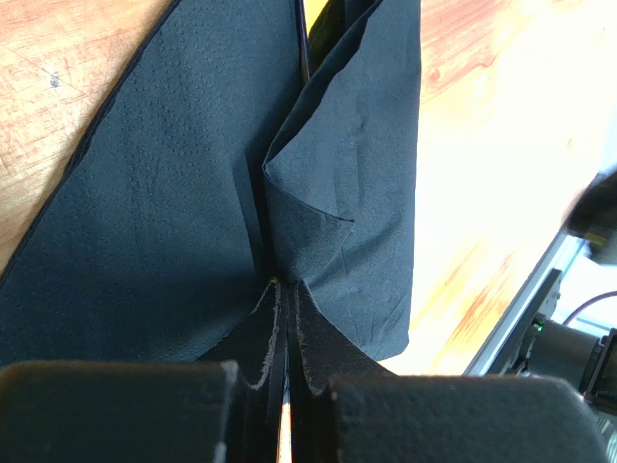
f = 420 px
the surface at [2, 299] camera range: 3.4 inches
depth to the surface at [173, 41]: 3.9 inches
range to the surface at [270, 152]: 5.0 inches
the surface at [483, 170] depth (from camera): 10.7 inches
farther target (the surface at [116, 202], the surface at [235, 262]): the surface at [235, 262]
